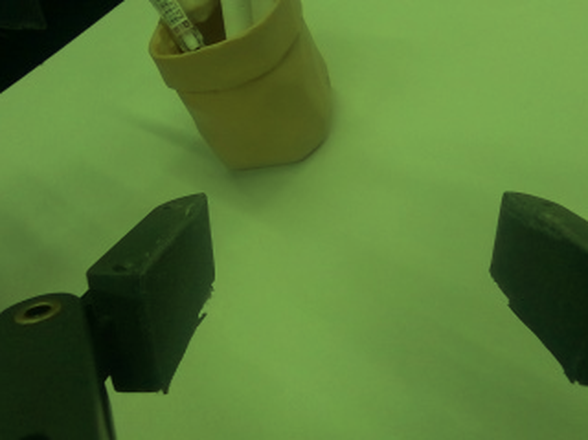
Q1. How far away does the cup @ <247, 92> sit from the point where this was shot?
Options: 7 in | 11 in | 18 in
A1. 7 in

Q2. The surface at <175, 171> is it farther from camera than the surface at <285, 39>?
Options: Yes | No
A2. Yes

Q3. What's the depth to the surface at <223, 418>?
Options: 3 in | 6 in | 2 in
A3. 6 in

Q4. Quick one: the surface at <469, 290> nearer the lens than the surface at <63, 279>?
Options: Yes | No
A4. Yes

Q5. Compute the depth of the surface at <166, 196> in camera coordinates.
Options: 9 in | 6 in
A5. 9 in

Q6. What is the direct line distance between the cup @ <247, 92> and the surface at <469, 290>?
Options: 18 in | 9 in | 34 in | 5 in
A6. 5 in

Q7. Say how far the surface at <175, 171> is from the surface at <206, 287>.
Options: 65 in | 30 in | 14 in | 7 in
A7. 7 in

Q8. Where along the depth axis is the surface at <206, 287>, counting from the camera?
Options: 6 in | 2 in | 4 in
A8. 4 in

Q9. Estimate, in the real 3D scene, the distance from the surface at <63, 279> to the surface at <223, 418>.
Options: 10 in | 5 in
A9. 5 in

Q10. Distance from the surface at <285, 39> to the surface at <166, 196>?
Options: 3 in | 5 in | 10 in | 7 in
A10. 5 in

